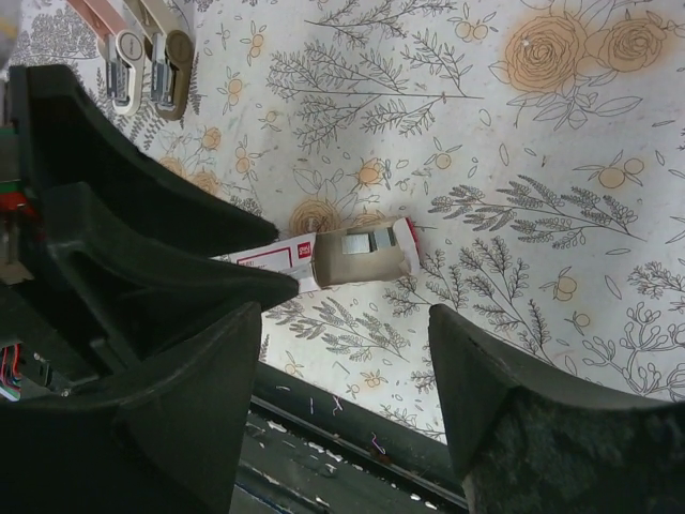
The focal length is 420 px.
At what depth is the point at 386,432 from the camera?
288mm

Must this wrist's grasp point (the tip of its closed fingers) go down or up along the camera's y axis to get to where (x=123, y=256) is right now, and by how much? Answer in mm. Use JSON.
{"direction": "up", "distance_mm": 20}

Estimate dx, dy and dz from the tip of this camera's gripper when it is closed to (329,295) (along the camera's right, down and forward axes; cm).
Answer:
(-1.1, 0.4, 14.0)

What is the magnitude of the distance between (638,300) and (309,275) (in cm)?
18.4

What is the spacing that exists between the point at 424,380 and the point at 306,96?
0.206 metres

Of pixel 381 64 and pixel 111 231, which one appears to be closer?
pixel 111 231

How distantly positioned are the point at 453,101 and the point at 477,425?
0.207 meters

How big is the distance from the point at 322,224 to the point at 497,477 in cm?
22.3

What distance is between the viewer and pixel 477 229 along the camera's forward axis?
24.5 centimetres

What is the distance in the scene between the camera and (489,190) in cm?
24.2

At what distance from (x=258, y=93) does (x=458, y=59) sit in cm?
14.5

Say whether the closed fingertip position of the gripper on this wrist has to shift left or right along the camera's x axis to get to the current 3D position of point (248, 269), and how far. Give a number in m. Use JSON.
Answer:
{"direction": "left", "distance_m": 0.042}

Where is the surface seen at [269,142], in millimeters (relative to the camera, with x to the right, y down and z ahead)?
(-56, -87, 306)

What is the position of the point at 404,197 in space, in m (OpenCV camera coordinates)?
(0.036, -0.040, 0.264)

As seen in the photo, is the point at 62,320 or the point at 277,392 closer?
the point at 62,320

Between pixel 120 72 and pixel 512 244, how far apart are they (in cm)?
34.3

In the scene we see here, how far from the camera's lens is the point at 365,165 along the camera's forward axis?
0.899 ft

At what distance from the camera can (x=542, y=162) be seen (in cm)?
22.9

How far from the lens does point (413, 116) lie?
25.9 centimetres

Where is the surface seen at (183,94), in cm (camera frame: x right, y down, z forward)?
(-13.1, -13.4, 33.4)

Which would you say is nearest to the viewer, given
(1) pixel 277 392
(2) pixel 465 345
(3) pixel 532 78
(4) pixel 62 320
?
(2) pixel 465 345

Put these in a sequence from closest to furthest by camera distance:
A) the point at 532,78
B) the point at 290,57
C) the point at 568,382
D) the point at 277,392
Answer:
the point at 568,382 < the point at 532,78 < the point at 290,57 < the point at 277,392

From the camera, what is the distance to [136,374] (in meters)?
0.085

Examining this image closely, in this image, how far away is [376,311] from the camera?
0.275m

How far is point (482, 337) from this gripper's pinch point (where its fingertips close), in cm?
5.5

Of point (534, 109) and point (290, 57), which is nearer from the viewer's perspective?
point (534, 109)

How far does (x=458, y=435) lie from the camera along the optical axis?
110 mm
